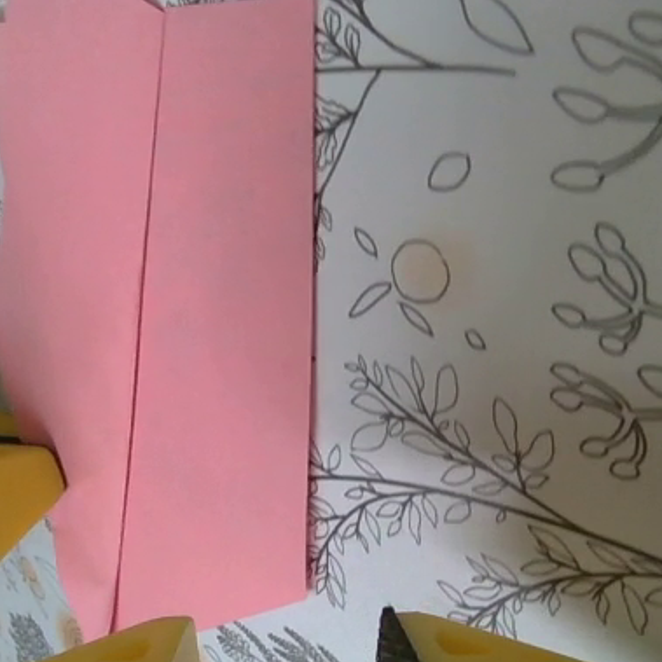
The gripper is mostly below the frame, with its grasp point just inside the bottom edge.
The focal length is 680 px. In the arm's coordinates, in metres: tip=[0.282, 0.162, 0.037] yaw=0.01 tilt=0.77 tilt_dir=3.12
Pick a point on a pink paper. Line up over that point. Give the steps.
Pink paper: pixel (215, 516)
Spot straight below the gripper: (409, 549)
Offset right in the picture ≈ -0.046 m
Offset up in the picture ≈ -0.014 m (measured in the arm's xy plane; from this camera angle, the point appears above the landing spot)
Picture right, in the arm's axes = (cos(yaw), sin(yaw)) = (cos(0.01), sin(0.01)) = (1.000, 0.010)
Picture up, in the arm's axes = (-sin(yaw), cos(yaw)) = (-0.010, 1.000)
Move = offset right * picture right + offset up * picture up = -0.046 * (1.000, 0.010) + (-0.014) * (-0.010, 1.000) = (-0.046, -0.014) m
Target = tip + move = (0.282, 0.162) + (-0.046, -0.014) = (0.236, 0.148) m
Distance to move = sqrt((-0.046)^2 + (-0.014)^2) = 0.048 m
Lined up to begin with (within 0.02 m)? 0.048 >= 0.02, so no
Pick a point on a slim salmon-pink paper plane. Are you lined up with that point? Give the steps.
Slim salmon-pink paper plane: pixel (149, 292)
Spot straight below the gripper: (409, 549)
Offset right in the picture ≈ -0.061 m
Offset up in the picture ≈ 0.033 m
Picture right, in the arm's axes = (cos(yaw), sin(yaw)) = (cos(0.01), sin(0.01)) = (1.000, 0.010)
Picture up, in the arm's axes = (-sin(yaw), cos(yaw)) = (-0.010, 1.000)
Move = offset right * picture right + offset up * picture up = -0.061 * (1.000, 0.010) + 0.033 * (-0.010, 1.000) = (-0.061, 0.032) m
Target = tip + move = (0.282, 0.162) + (-0.061, 0.032) = (0.221, 0.194) m
Distance to move = sqrt((-0.061)^2 + 0.032^2) = 0.069 m
Lined up (within 0.02 m)? 0.069 >= 0.02, so no
